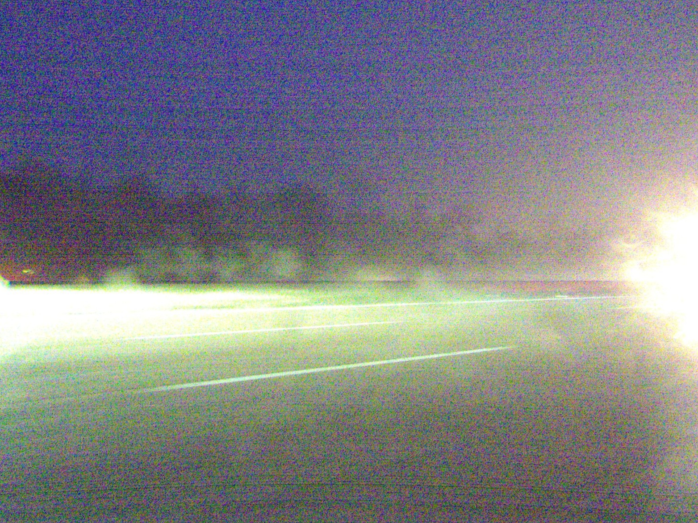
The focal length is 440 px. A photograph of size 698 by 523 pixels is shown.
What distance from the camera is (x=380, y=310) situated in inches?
522

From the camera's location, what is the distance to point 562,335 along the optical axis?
383 inches

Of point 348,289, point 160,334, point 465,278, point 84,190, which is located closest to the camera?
point 160,334

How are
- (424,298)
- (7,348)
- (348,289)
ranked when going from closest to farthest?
(7,348), (348,289), (424,298)

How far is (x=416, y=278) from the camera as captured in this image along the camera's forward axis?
19.1 metres

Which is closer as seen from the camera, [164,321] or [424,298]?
[164,321]

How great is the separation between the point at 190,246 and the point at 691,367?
39360 millimetres

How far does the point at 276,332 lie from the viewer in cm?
896

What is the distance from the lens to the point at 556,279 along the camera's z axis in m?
24.8

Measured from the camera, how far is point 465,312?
13.5 metres

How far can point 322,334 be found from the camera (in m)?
9.08

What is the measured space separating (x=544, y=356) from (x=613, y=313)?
9196mm

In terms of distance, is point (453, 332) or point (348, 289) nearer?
point (453, 332)

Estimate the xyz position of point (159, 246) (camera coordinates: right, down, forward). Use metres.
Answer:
(-17.02, -1.26, 38.54)

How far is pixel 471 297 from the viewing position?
19.7 m

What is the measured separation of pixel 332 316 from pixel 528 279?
15.2 meters

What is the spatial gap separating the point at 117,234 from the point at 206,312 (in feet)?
95.8

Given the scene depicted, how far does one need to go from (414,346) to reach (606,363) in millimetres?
3019

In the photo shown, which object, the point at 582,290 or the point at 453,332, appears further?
the point at 582,290

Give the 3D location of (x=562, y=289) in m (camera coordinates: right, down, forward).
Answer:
(11.58, 1.47, 24.61)

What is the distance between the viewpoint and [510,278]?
74.4ft

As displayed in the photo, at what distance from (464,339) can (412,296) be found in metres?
9.92

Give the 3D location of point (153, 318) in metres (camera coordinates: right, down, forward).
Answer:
(-4.84, 1.35, 10.58)
